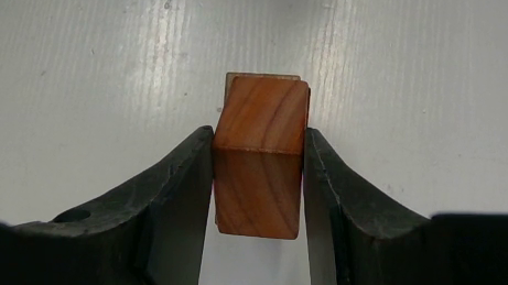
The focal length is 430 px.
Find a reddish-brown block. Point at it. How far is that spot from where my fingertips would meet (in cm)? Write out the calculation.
Where the fingertips would meet: at (258, 138), depth ≈ 14.9 cm
Reddish-brown block: at (258, 142), depth ≈ 13.8 cm
Forward = object depth − fingertip depth = 13.8 − 14.9 = -1.1 cm
Right of the fingertips ≈ 0.1 cm
Down from the fingertips ≈ 0.0 cm
Total distance = √(forward² + right² + down²) = √((-1.1)² + 0.1² + 0.0²) = 1.1 cm
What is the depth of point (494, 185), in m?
0.249
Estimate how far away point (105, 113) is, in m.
0.260
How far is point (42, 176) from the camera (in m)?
0.254
